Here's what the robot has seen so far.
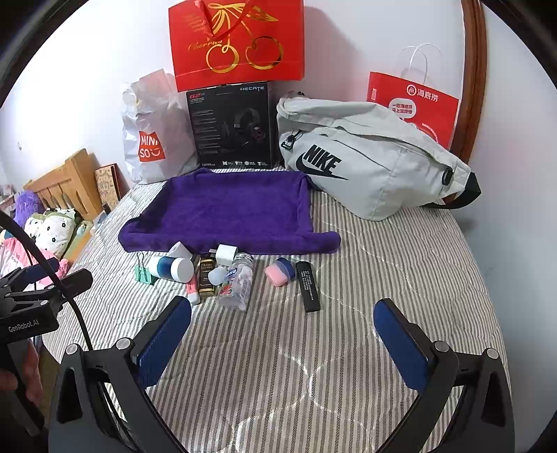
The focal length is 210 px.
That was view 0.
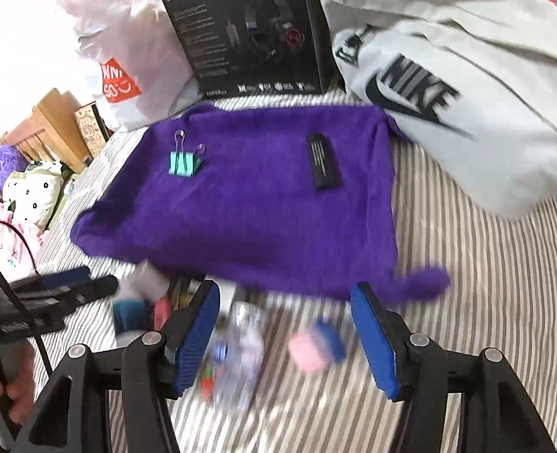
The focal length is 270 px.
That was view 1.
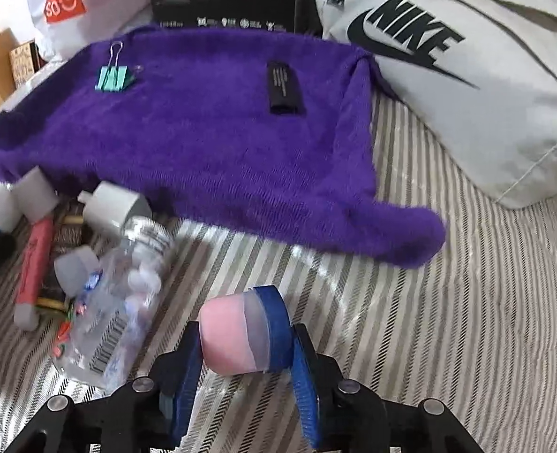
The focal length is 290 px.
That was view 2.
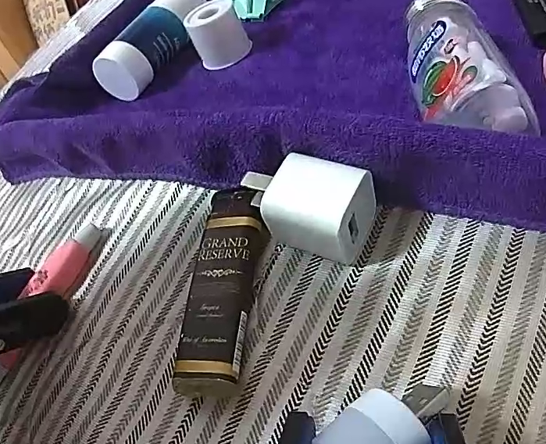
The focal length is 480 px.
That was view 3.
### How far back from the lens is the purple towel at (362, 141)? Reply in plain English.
The camera is 14.3 cm from the purple towel at (362, 141).

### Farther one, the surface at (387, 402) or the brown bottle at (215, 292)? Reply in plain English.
The brown bottle at (215, 292) is the more distant one.

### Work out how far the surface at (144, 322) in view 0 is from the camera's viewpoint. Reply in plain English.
About 25.1 cm.

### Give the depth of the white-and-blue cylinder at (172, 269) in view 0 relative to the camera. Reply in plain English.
Estimated at 27.0 cm.

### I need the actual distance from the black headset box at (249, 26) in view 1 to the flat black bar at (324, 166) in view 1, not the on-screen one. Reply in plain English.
About 22.7 cm.

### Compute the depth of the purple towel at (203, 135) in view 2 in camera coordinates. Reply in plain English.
The purple towel at (203, 135) in view 2 sits about 19.5 cm away.

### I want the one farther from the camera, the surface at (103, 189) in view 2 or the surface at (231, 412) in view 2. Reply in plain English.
I think the surface at (103, 189) in view 2.

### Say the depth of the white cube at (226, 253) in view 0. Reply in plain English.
Roughly 31.3 cm.

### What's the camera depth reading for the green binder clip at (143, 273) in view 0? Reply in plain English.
The camera is 29.9 cm from the green binder clip at (143, 273) in view 0.

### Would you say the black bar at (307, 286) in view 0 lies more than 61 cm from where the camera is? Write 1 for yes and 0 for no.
0

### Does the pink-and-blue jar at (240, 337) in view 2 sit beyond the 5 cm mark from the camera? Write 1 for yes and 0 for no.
1

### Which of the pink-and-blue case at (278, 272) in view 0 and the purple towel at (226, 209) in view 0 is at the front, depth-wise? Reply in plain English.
The pink-and-blue case is closer to the camera.

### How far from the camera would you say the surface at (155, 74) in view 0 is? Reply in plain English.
About 34.0 cm.

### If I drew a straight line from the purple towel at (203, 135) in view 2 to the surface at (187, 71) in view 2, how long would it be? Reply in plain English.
It comes to 11.3 cm.

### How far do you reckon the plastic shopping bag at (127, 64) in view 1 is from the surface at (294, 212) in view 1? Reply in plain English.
My estimate is 33.0 cm.

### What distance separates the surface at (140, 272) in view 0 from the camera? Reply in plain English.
Looks like 30.0 cm.

